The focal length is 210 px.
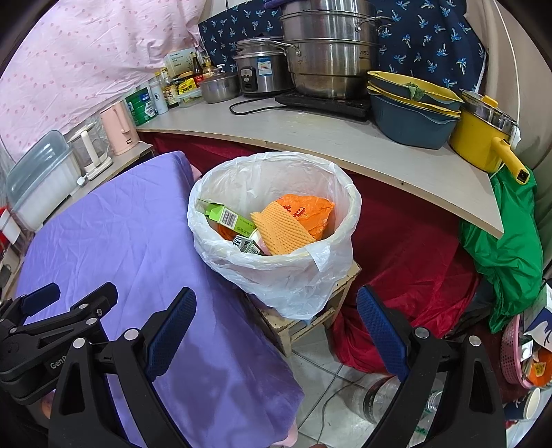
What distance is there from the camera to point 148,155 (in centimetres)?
71.4

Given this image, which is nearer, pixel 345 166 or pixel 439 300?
pixel 345 166

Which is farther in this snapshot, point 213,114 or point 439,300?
point 213,114

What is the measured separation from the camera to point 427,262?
0.426 metres

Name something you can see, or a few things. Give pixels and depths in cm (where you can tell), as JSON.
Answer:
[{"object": "orange foam sheet", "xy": [283, 227], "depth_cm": 33.7}, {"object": "small dark box", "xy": [247, 244], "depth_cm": 30.9}, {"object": "green bag", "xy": [511, 248]}, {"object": "orange wrapper", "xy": [307, 210], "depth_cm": 37.3}, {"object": "purple-covered table", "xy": [104, 248], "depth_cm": 30.9}, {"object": "curved counter", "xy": [345, 145], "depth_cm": 37.9}]

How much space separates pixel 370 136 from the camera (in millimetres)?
406

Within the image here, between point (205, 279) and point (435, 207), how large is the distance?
0.442 metres

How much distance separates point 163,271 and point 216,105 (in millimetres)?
730

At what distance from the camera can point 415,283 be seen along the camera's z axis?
478 millimetres

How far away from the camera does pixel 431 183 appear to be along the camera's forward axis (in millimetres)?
286

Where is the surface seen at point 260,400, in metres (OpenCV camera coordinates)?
(-0.018, 0.181, 0.175)

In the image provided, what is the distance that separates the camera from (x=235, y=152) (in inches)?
22.24

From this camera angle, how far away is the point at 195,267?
27.8cm

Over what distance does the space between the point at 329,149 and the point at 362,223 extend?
8.76 inches

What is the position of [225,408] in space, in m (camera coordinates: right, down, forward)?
(-0.052, 0.177, 0.155)

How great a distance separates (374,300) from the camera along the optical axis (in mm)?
92

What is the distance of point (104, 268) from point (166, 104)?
98.2 centimetres

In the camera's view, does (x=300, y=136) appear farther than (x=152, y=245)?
Yes
